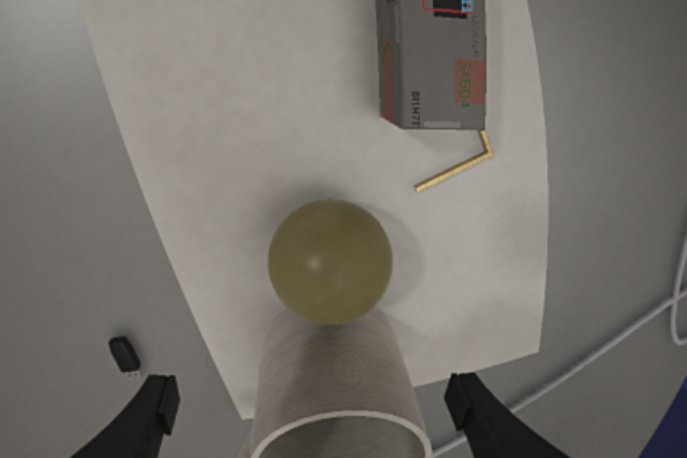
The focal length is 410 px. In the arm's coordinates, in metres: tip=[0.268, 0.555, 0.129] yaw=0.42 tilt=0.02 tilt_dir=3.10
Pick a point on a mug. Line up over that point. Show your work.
Mug: at (333, 387)
Going straight down, the gripper lands at: (309, 297)
Error right in the picture ≈ 0.011 m
Error up in the picture ≈ -0.032 m
Picture right, in the arm's axes = (cos(yaw), sin(yaw)) = (cos(0.42), sin(0.42)) = (0.913, 0.408)
Picture up, in the arm's axes = (-sin(yaw), cos(yaw)) = (-0.408, 0.913)
Move = error right × picture right + error up × picture up = 0.011 × (0.913, 0.408) + (-0.032) × (-0.408, 0.913) = (0.023, -0.025) m
Goal = tip + move = (0.268, 0.555) + (0.023, -0.025) = (0.291, 0.530) m
Distance to move = √(0.023² + (-0.025)²) = 0.034 m
Already lined up (within 0.02 m)? 0.034 ≥ 0.02, so no
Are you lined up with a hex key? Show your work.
Hex key: at (459, 166)
Going straight down, the gripper lands at: (309, 297)
Error right in the picture ≈ 0.076 m
Error up in the picture ≈ 0.044 m
Picture right, in the arm's axes = (cos(yaw), sin(yaw)) = (cos(0.42), sin(0.42)) = (0.913, 0.408)
Picture up, in the arm's axes = (-sin(yaw), cos(yaw)) = (-0.408, 0.913)
Move = error right × picture right + error up × picture up = 0.076 × (0.913, 0.408) + 0.044 × (-0.408, 0.913) = (0.051, 0.071) m
Goal = tip + move = (0.268, 0.555) + (0.051, 0.071) = (0.319, 0.626) m
Distance to move = √(0.051² + 0.071²) = 0.087 m
Lined up (within 0.02 m)? 0.087 ≥ 0.02, so no
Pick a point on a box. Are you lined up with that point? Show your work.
Box: at (430, 29)
Going straight down, the gripper lands at: (309, 297)
Error right in the picture ≈ 0.042 m
Error up in the picture ≈ 0.104 m
Picture right, in the arm's axes = (cos(yaw), sin(yaw)) = (cos(0.42), sin(0.42)) = (0.913, 0.408)
Picture up, in the arm's axes = (-sin(yaw), cos(yaw)) = (-0.408, 0.913)
Move = error right × picture right + error up × picture up = 0.042 × (0.913, 0.408) + 0.104 × (-0.408, 0.913) = (-0.004, 0.112) m
Goal = tip + move = (0.268, 0.555) + (-0.004, 0.112) = (0.264, 0.667) m
Distance to move = √((-0.004)² + 0.112²) = 0.112 m
Lined up (within 0.02 m)? 0.112 ≥ 0.02, so no
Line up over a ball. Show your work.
Ball: at (330, 262)
Going straight down, the gripper lands at: (309, 297)
Error right in the picture ≈ 0.008 m
Error up in the picture ≈ 0.015 m
Picture right, in the arm's axes = (cos(yaw), sin(yaw)) = (cos(0.42), sin(0.42)) = (0.913, 0.408)
Picture up, in the arm's axes = (-sin(yaw), cos(yaw)) = (-0.408, 0.913)
Move = error right × picture right + error up × picture up = 0.008 × (0.913, 0.408) + 0.015 × (-0.408, 0.913) = (0.001, 0.017) m
Goal = tip + move = (0.268, 0.555) + (0.001, 0.017) = (0.269, 0.572) m
Distance to move = √(0.001² + 0.017²) = 0.017 m
Already lined up (within 0.02 m)? 0.017 < 0.02, so yes
